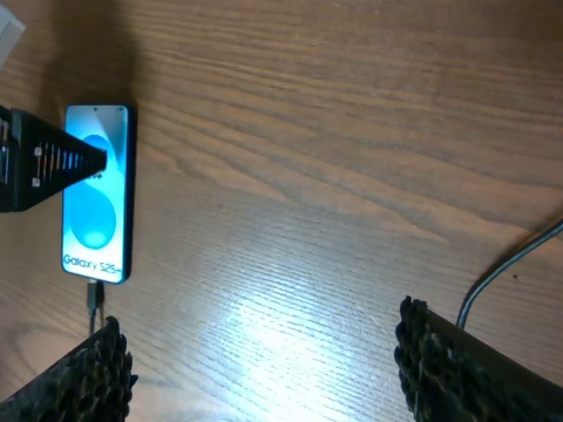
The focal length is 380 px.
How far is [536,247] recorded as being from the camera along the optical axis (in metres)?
0.242

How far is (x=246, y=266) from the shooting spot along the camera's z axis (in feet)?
0.976

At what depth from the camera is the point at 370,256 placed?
27.0cm

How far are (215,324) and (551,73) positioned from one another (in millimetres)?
284

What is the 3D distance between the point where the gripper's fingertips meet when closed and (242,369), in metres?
0.231

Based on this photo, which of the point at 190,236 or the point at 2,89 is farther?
the point at 2,89

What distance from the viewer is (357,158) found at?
0.268 m

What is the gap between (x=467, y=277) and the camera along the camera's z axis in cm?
25.4

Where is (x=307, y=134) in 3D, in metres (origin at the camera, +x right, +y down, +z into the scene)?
(0.018, -0.055, 0.277)

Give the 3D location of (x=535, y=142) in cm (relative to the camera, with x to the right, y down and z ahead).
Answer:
(15.1, -4.1, 23.9)

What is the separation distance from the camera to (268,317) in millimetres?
295

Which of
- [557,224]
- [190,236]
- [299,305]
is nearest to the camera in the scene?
[557,224]

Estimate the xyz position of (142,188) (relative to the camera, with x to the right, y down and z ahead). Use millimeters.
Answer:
(-120, -20, 320)

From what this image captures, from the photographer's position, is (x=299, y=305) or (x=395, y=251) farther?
(x=299, y=305)

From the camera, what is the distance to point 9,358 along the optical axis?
0.384 m

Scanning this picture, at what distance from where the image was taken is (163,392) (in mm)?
329

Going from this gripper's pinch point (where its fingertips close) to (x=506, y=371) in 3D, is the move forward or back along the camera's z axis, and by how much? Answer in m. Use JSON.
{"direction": "back", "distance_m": 0.029}

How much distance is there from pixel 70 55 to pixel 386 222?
31.2 cm

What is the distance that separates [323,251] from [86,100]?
0.820 ft

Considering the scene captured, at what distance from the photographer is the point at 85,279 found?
0.346m

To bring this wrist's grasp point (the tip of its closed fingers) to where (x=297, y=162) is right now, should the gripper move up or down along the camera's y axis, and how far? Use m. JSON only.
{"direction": "up", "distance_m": 0.070}

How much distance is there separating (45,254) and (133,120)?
169 millimetres

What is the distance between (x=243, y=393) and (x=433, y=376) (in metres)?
0.261

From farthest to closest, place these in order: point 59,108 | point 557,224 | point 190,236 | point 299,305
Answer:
1. point 59,108
2. point 190,236
3. point 299,305
4. point 557,224

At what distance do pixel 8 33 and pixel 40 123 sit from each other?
0.064 m

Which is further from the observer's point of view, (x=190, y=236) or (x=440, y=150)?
(x=190, y=236)

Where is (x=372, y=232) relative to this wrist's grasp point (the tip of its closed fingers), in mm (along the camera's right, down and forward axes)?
(70, -19, 174)
